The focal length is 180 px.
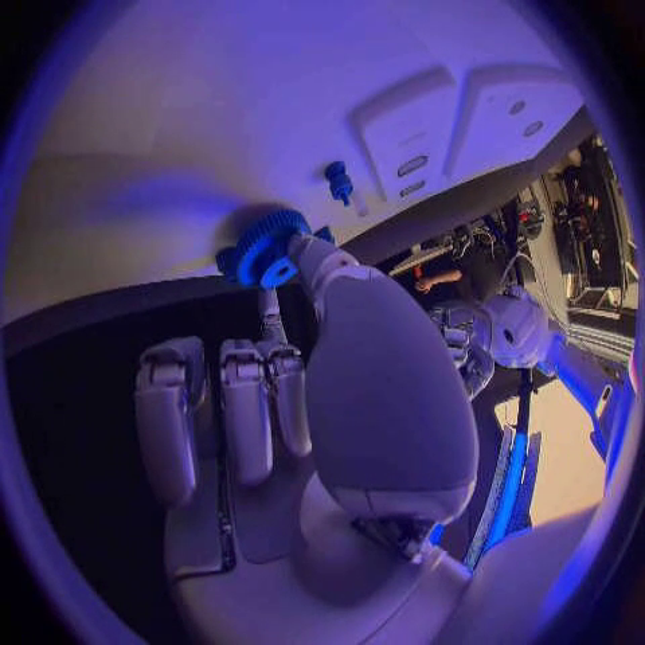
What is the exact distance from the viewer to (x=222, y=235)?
113 millimetres

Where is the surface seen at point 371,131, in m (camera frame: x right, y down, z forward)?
(0.026, -0.072, 0.066)

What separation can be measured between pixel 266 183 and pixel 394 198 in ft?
0.394

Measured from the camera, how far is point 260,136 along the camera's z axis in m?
0.058

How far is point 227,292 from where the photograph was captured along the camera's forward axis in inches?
10.39

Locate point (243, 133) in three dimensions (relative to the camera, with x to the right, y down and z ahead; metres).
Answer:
(-0.028, -0.059, 0.053)

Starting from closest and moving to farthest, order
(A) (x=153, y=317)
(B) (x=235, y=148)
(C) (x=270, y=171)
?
(B) (x=235, y=148)
(C) (x=270, y=171)
(A) (x=153, y=317)

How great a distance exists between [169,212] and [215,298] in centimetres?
20.3

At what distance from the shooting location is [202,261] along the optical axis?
13.0 centimetres

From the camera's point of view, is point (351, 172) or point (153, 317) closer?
point (351, 172)

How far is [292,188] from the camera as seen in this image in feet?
0.329

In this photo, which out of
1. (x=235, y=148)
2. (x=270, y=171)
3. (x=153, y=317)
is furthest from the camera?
(x=153, y=317)

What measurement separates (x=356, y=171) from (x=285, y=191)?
0.049 m

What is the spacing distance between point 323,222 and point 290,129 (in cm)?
10.3

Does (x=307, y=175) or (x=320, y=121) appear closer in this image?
(x=320, y=121)

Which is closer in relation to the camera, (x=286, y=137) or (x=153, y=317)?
(x=286, y=137)

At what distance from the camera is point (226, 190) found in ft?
0.254

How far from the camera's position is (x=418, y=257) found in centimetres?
128.7

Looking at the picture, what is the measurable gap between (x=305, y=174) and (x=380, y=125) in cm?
4.7

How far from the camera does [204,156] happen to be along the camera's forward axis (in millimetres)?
54

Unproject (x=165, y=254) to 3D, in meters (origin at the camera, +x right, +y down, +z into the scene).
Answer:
(-0.102, -0.037, 0.095)

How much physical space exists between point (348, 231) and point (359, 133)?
145 mm

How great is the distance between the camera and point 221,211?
0.296 feet
